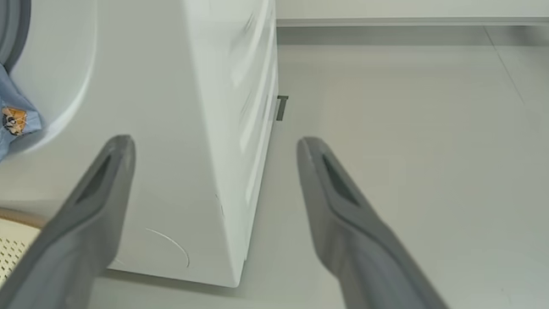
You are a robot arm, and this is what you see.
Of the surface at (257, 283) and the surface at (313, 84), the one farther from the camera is the surface at (313, 84).
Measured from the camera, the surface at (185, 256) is 19.0 inches away.
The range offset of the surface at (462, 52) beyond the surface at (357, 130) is 7.0 inches.
